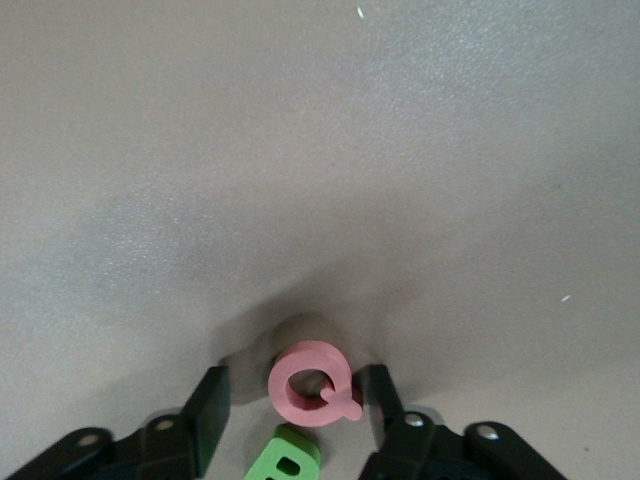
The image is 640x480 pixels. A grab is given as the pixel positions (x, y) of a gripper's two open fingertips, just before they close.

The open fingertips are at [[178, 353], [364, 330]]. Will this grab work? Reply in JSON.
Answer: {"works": false, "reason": "slips"}

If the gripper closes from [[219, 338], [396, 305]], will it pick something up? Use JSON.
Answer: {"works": false, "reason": "misses"}

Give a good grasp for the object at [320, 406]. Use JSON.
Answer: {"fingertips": [[296, 301], [338, 451]]}

